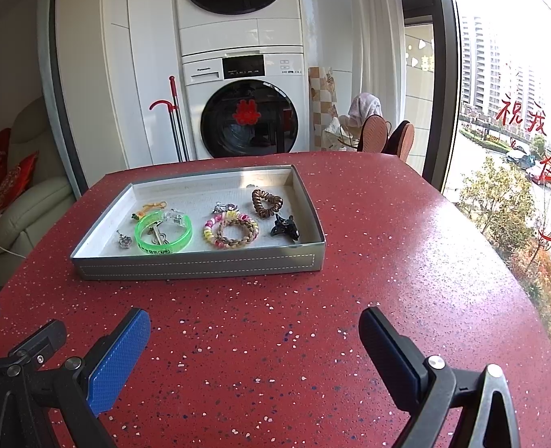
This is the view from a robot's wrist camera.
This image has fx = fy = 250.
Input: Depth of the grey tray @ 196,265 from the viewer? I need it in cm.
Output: 22.9 cm
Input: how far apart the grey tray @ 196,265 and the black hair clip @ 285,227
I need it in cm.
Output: 10.9 cm
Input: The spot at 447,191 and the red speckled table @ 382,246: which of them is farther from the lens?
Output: The spot at 447,191
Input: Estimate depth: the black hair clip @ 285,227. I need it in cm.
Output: 28.2 cm
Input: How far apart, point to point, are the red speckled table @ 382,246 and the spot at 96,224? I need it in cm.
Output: 37.5 cm
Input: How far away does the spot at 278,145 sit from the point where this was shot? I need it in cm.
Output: 125.1 cm
